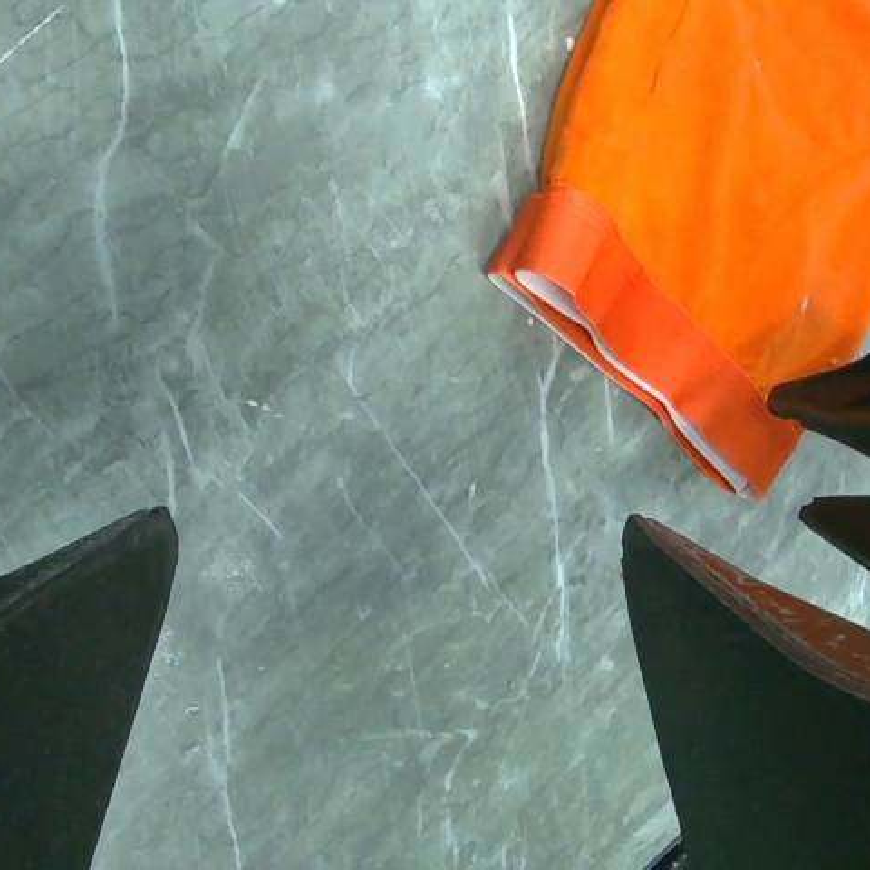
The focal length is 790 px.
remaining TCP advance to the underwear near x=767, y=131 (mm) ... 196
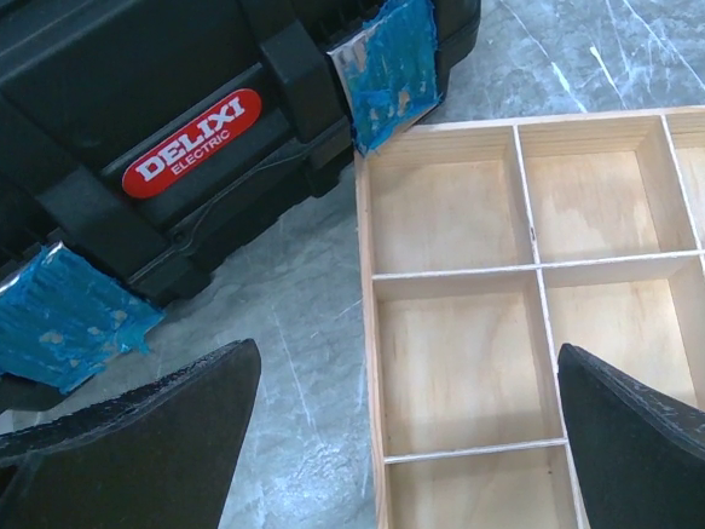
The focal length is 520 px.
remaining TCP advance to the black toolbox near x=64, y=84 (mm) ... 104
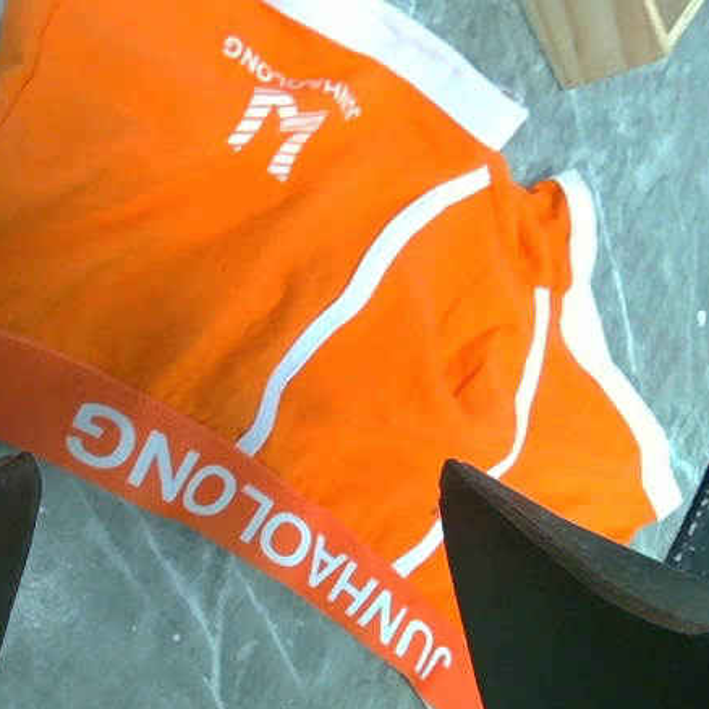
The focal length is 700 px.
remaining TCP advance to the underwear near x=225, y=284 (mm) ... 84
